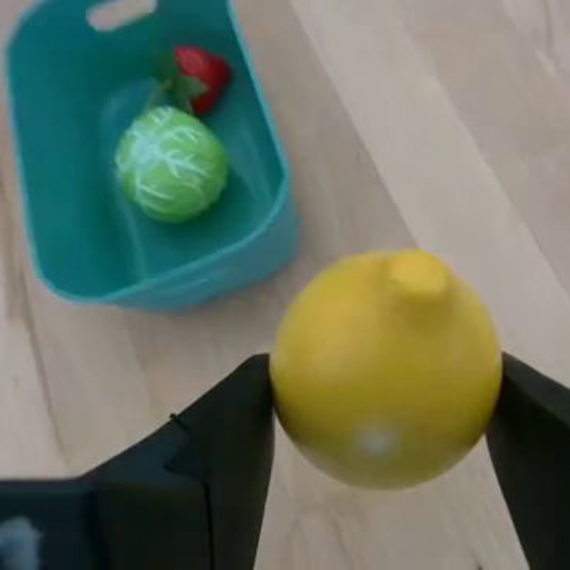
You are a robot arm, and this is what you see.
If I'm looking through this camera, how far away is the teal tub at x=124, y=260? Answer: About 0.247 metres.
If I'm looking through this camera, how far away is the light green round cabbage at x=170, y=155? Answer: About 0.220 metres.
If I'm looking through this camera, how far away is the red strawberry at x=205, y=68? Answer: About 0.247 metres.
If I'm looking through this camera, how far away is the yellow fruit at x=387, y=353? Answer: About 0.081 metres.
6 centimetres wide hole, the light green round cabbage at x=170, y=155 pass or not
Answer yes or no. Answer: Yes.
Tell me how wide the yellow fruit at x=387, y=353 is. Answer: About 0.041 metres.
